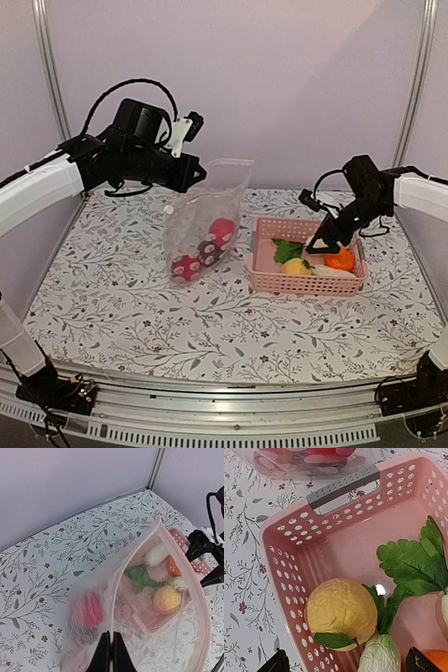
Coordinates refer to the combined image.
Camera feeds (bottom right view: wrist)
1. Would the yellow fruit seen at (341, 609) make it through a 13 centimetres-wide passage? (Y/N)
Y
